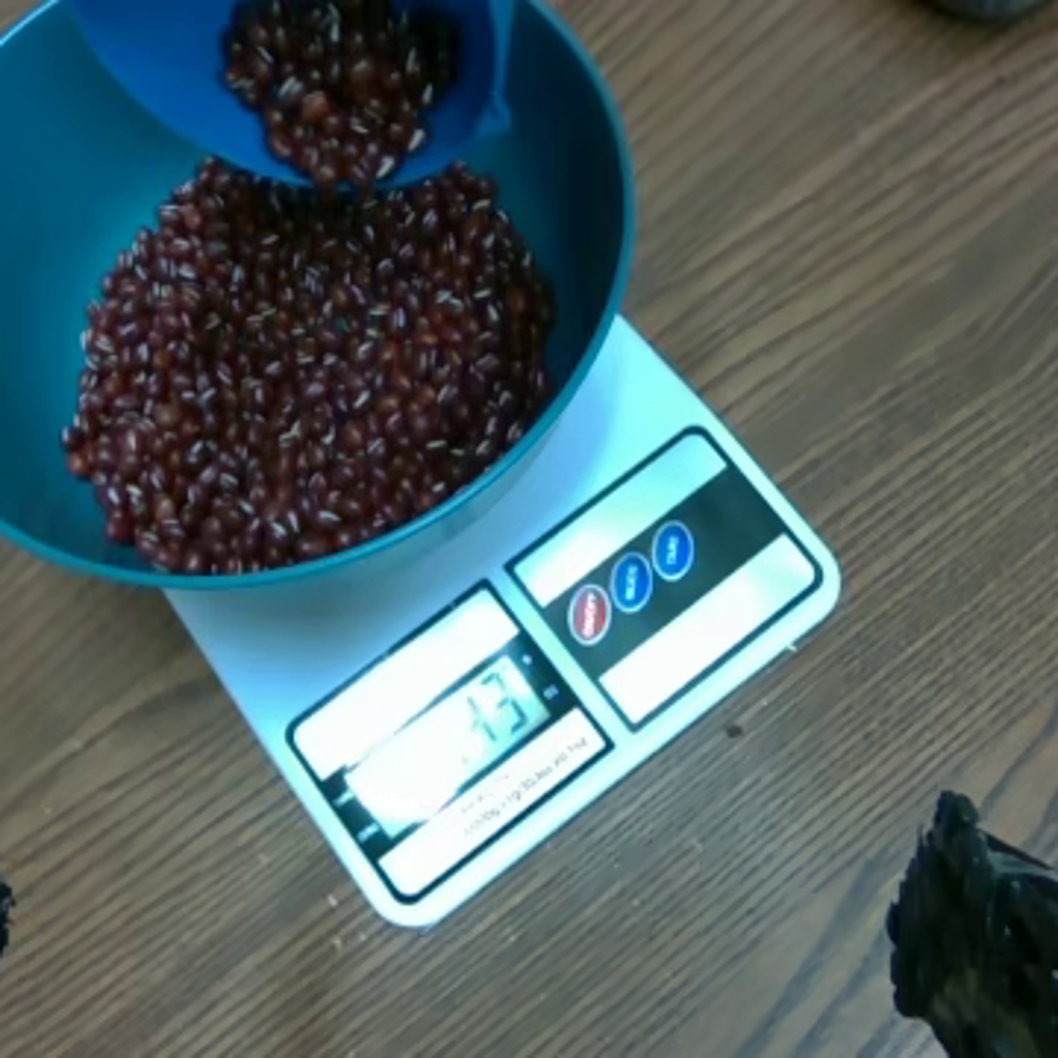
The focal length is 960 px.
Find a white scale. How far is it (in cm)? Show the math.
Position in the image: (459, 689)
Endpoints: (280, 772), (747, 455)
Span in the image = √((747 - 280)² + (772 - 455)²) = 564 px
Real span ≈ 15.2 cm
Depth = focal length · real span / span in the image = 960 · 15.2 / 564 = 25.9 cm
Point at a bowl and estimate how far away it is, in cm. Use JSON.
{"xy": [42, 174], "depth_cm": 25.1}
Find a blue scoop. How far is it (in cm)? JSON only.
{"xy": [186, 92], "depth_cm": 21.1}
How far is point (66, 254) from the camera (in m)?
0.264
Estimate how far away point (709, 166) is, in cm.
31.8
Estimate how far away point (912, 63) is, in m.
0.323
